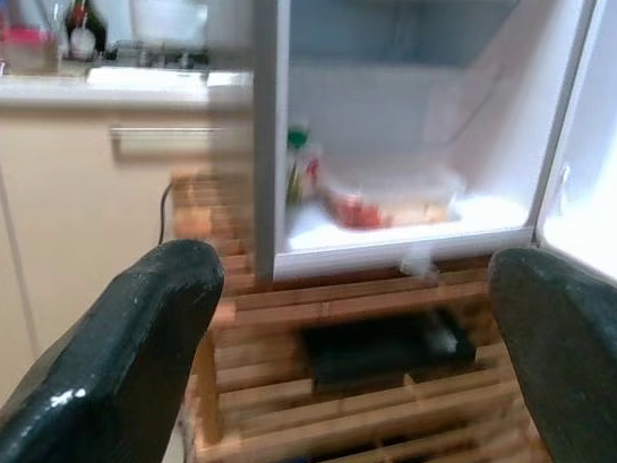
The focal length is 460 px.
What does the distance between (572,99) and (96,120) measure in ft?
2.515

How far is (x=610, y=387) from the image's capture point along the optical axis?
6.2cm

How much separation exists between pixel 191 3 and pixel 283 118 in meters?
0.752

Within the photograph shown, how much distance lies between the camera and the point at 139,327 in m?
0.065

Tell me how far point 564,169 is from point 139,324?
551 mm

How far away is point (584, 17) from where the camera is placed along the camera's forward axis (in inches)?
21.06

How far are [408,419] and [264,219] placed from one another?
36.7 centimetres

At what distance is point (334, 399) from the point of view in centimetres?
65.8

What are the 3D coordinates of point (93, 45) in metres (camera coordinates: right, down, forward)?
(-0.532, -0.459, 1.128)

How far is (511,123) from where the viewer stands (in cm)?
65.5

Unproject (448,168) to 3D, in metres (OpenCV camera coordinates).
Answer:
(0.239, -0.107, 0.776)

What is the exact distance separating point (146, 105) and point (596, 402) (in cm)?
88.9

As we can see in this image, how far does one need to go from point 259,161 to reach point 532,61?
1.330 feet

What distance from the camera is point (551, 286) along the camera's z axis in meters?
0.078

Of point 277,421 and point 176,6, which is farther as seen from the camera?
point 176,6

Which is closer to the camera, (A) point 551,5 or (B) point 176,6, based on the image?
(A) point 551,5

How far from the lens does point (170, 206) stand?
92.1 centimetres

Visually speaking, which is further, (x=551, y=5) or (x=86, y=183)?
(x=86, y=183)

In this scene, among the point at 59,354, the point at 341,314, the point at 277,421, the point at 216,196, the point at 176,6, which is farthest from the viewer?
the point at 176,6

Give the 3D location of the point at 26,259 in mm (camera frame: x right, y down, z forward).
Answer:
(-545, 55, 894)

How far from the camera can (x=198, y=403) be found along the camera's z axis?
580 millimetres

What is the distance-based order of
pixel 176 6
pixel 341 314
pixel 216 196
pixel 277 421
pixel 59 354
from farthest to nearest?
pixel 176 6, pixel 216 196, pixel 277 421, pixel 341 314, pixel 59 354

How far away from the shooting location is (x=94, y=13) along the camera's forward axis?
44.05 inches
